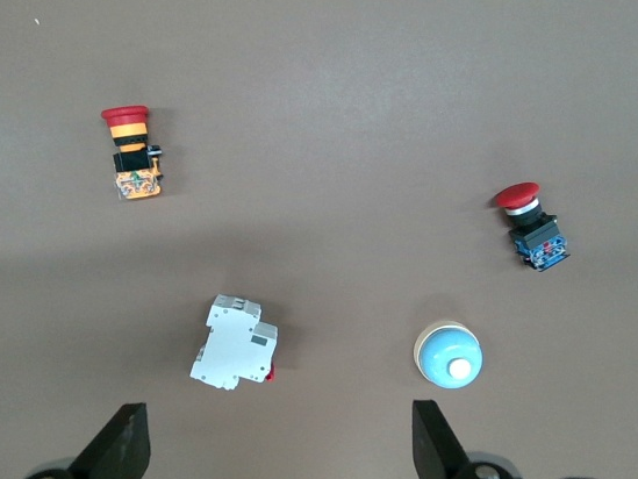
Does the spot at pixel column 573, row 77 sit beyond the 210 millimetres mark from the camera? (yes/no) Yes.
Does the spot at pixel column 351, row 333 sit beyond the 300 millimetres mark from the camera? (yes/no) Yes.
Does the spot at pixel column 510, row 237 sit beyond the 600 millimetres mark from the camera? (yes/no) No.
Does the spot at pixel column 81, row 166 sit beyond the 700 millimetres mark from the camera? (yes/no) No.
